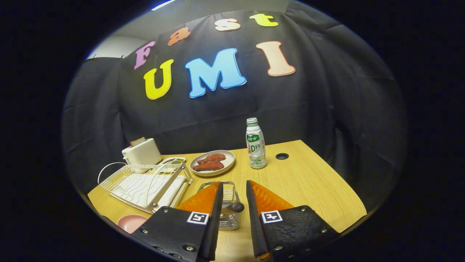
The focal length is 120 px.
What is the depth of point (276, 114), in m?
0.60
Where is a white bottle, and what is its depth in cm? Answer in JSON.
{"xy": [255, 143], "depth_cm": 38.1}
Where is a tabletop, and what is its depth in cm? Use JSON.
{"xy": [308, 182], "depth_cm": 26.5}
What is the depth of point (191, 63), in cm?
57.9
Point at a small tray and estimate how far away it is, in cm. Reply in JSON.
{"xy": [173, 159], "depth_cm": 60.9}
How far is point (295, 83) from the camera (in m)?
0.53
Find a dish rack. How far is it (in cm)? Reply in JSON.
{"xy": [145, 183], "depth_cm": 35.3}
